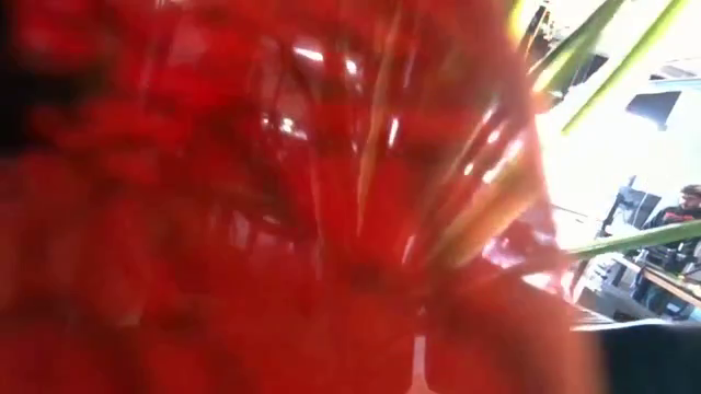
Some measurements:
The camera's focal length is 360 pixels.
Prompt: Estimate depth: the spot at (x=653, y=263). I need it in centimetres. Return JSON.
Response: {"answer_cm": 300.3}

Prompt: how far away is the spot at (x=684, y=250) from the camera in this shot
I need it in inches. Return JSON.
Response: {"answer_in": 114.9}

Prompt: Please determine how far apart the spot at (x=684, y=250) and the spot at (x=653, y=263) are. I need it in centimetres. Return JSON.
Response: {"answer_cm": 23.4}

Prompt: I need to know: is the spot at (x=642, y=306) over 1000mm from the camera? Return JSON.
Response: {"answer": true}

